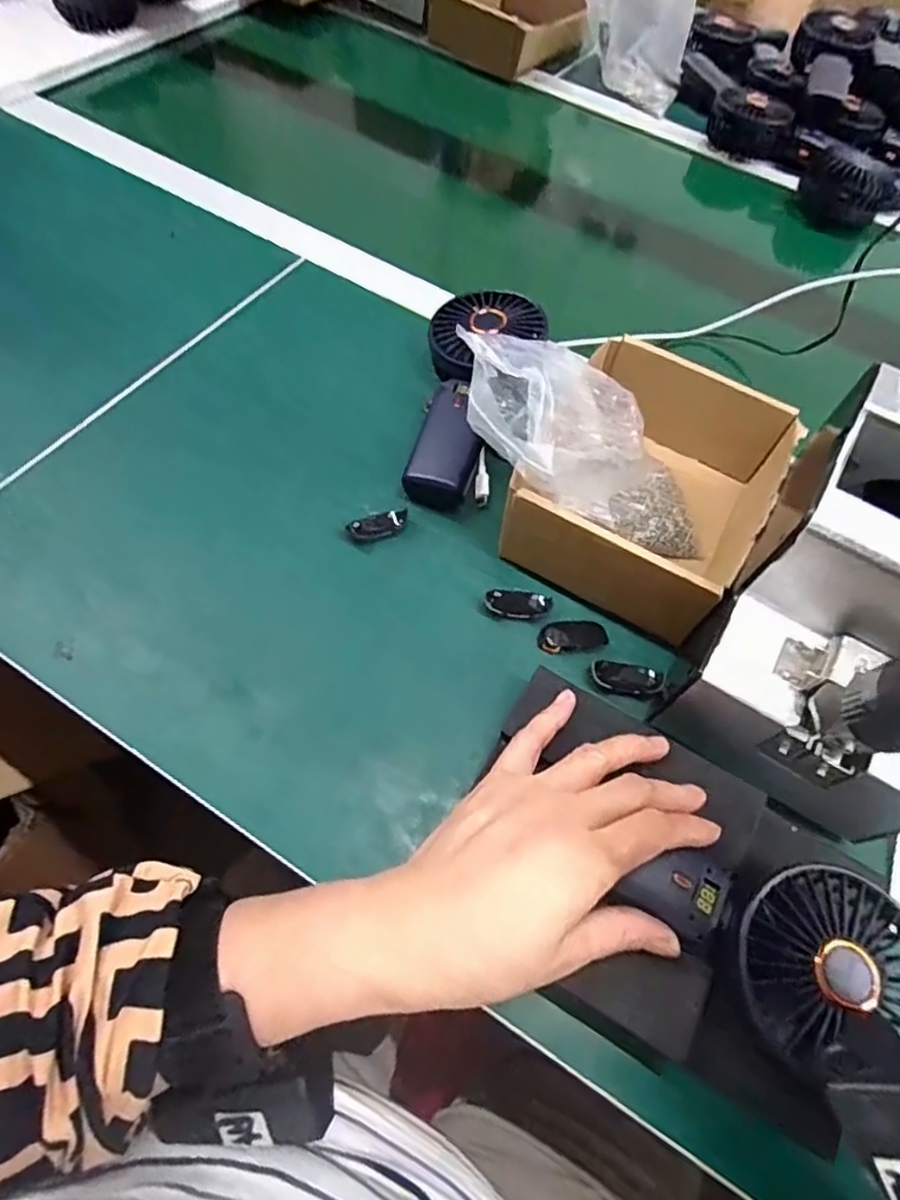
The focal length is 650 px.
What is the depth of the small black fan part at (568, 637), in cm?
39.9
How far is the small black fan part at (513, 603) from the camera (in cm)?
40.7
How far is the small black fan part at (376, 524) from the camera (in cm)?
43.0
